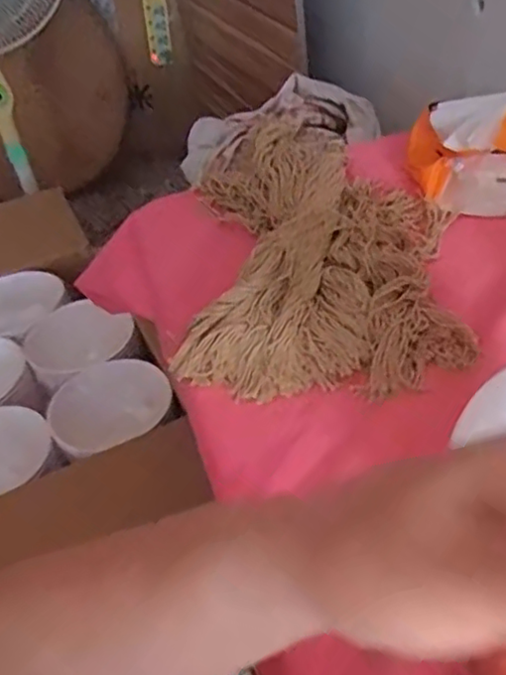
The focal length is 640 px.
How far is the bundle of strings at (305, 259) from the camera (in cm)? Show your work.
Endpoints: (172, 356), (478, 354)
Actual span ≈ 26.6 cm
Span in the image = √((478 − 172)² + (356 − 354)²) = 306 px
Depth = focal length × actual span / span in the image = 640 × 26.6 / 306 = 55.6 cm
